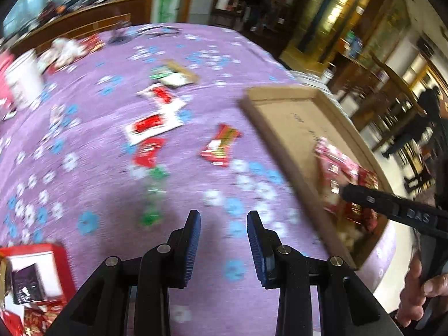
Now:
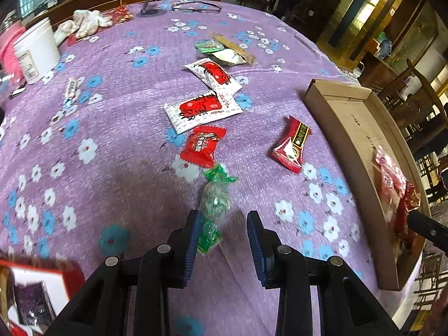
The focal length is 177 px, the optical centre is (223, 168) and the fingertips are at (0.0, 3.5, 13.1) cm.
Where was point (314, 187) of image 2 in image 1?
[243, 178]
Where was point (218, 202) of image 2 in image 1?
[156, 191]
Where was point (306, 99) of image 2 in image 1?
[243, 106]
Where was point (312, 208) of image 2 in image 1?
[241, 195]
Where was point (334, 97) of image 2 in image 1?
[275, 100]
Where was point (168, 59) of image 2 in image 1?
[128, 86]
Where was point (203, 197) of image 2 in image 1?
[148, 190]
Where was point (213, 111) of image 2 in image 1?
[157, 126]
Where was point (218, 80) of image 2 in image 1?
[163, 101]
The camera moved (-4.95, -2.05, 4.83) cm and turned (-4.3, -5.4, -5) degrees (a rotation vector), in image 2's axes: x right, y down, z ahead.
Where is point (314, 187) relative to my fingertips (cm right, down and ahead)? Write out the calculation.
In image 1: (243, 178)
Lens distortion: too large to triangulate
Depth by eye ≈ 16.5 cm
Right of the camera ≈ 9.4 cm
Down from the camera ≈ 1.9 cm
From the fingertips = (right, down, depth) - fingertips = (9.4, 1.9, 16.5) - (0.0, 3.5, 13.1) = (9.4, -1.6, 3.4) cm
Would closing now pinch that exact spot? no
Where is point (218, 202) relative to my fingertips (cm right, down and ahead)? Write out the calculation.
In image 1: (156, 191)
Lens distortion: too large to triangulate
Depth by eye ≈ 12.9 cm
Right of the camera = (x - centre x) · depth / focal length = (218 - 223) · 12.9 / 177 = -0.4 cm
Down from the camera = (y - centre y) · depth / focal length = (202 - 168) · 12.9 / 177 = 2.5 cm
From the fingertips = (right, down, depth) - fingertips = (-0.4, 2.5, 12.9) - (0.0, 3.5, 13.1) = (-0.4, -1.0, -0.2) cm
Would closing now pinch that exact spot? yes
